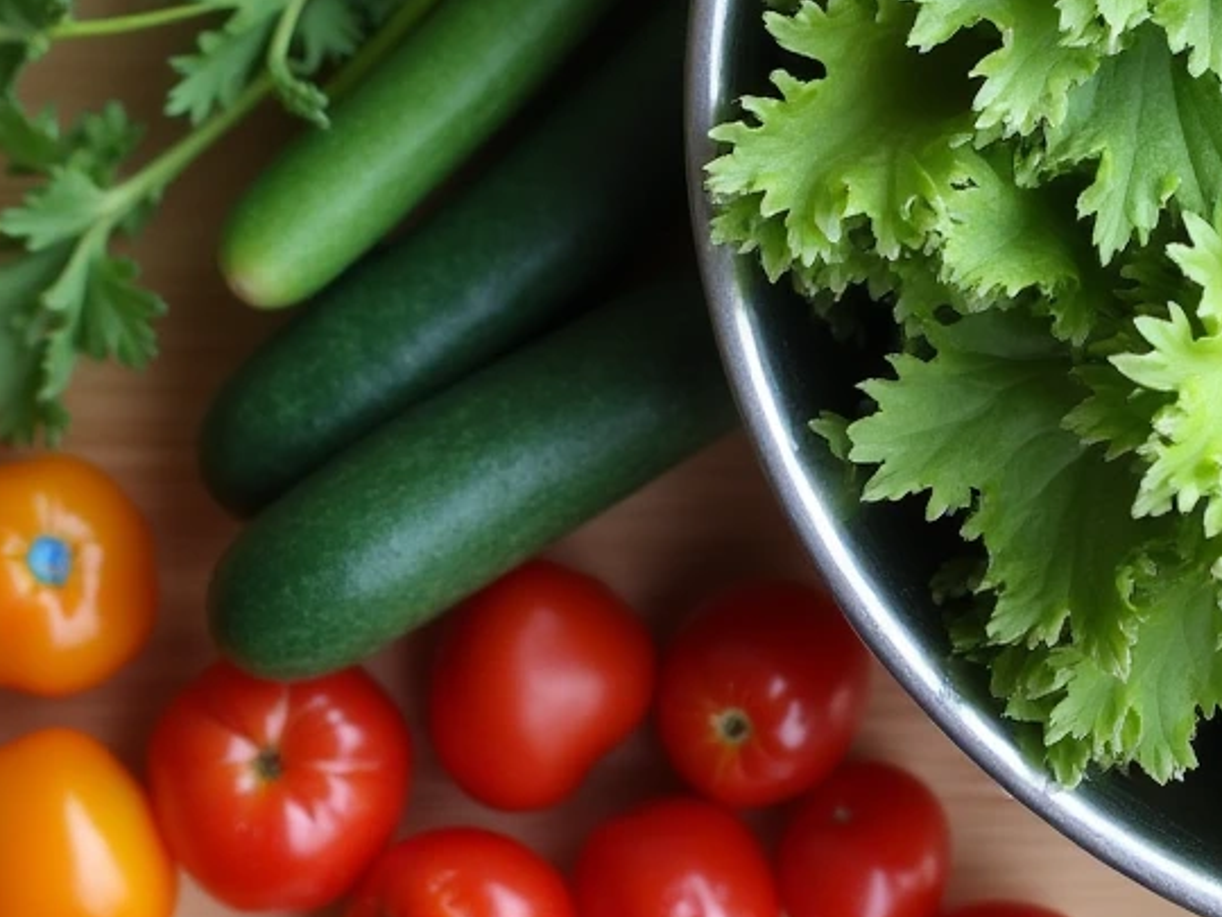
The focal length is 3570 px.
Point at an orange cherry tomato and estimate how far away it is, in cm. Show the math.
Location: (37, 578)
Edge pixels: (12, 463), (69, 696)
Size in pixels = sqrt((69 - 12)^2 + (696 - 463)^2) = 240 px
Real size: about 3.2 cm
Distance = focal length * real size / size in pixels = 3570 * 3.2 / 240 = 47.6 cm
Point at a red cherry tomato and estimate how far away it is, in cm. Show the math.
Location: (279, 784)
Edge pixels: (155, 802), (410, 764)
Size in pixels = sqrt((410 - 155)^2 + (802 - 764)^2) = 258 px
Real size: about 3.5 cm
Distance = focal length * real size / size in pixels = 3570 * 3.5 / 258 = 48.4 cm
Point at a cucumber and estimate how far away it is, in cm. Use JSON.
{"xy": [489, 37], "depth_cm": 46.4}
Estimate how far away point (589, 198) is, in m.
0.473
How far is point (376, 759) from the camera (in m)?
0.490
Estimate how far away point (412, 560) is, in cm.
46.5
